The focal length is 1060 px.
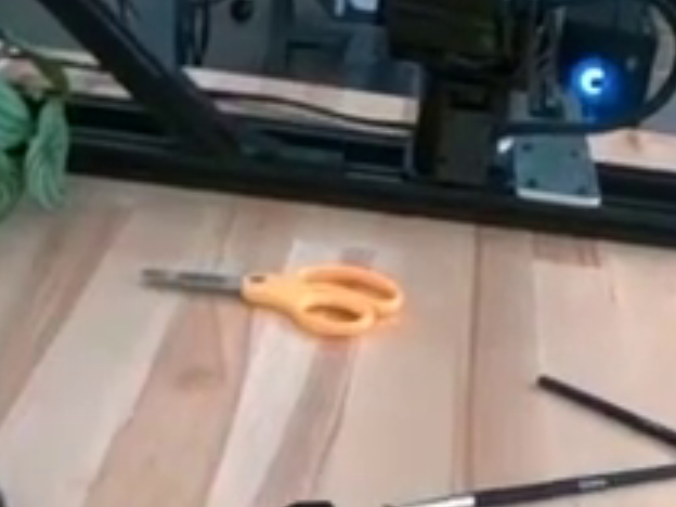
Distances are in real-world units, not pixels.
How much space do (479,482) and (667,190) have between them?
0.313m

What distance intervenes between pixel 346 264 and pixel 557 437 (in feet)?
0.561

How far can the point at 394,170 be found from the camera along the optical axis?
0.652m

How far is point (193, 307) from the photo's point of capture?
0.534 meters

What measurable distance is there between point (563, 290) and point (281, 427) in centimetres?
19.3

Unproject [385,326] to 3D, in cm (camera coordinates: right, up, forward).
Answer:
(2.4, -3.6, 52.9)

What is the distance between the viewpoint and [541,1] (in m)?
0.576

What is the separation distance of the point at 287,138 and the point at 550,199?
164mm

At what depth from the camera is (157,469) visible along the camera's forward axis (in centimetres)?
42.9

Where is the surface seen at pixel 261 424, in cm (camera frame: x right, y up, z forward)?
(-3.1, -7.2, 45.7)

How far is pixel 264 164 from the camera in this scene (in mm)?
643

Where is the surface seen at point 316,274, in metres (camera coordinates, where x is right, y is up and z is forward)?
(-0.009, -0.012, 0.560)

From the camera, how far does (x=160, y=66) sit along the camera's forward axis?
623mm

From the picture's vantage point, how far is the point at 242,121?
676 millimetres

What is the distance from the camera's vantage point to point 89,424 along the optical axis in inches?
17.80

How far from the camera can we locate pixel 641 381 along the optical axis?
0.496m
